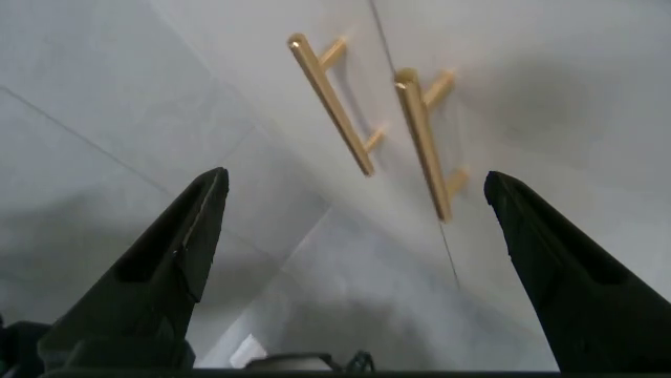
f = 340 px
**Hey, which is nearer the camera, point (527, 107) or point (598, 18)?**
Going with point (598, 18).

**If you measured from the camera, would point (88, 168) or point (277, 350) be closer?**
Point (88, 168) is the nearer one.

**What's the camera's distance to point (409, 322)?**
Around 0.778 m.

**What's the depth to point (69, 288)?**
About 0.605 m from the camera.

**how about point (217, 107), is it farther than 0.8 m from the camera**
No

